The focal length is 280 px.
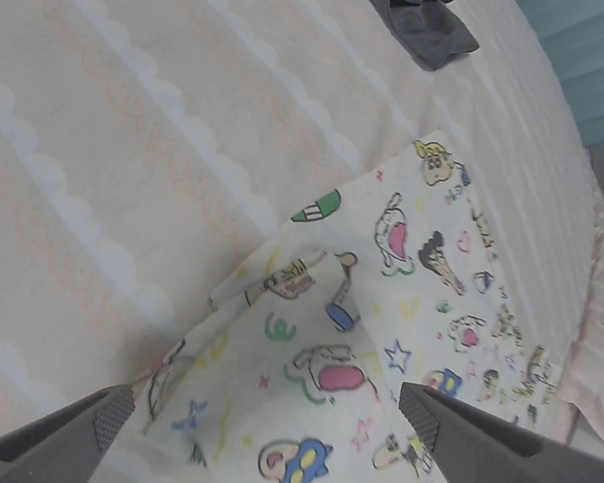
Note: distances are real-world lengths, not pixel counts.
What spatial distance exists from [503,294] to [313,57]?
0.309m

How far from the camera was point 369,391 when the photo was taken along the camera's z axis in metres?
0.179

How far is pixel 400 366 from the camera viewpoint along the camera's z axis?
0.655 ft

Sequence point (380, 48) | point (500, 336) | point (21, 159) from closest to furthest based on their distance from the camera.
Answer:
point (21, 159)
point (380, 48)
point (500, 336)

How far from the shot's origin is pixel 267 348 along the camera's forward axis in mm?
150

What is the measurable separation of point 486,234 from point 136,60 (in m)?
0.332

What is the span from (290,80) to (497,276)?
0.285 m

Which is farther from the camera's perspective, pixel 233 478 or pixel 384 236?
pixel 384 236

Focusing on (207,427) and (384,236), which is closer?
(207,427)

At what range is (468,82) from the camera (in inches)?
11.83

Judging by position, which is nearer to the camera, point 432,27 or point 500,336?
point 432,27

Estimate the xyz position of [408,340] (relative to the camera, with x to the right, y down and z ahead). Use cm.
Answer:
(8.3, 7.4, 20.6)

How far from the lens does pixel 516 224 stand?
13.00 inches

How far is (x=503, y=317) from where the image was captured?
289 millimetres

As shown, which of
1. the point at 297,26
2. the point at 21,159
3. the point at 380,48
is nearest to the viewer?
the point at 21,159

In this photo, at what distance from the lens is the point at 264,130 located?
0.166 m

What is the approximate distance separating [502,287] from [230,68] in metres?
0.340

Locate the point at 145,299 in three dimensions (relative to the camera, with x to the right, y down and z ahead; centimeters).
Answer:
(-7.7, 2.9, 12.7)

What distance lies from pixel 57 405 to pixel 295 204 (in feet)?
0.568

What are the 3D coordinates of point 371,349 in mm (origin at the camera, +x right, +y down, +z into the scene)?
(47, 71, 180)

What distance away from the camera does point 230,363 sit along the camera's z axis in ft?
0.456

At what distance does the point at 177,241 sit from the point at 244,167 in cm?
5.6

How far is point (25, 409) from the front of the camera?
8.9cm
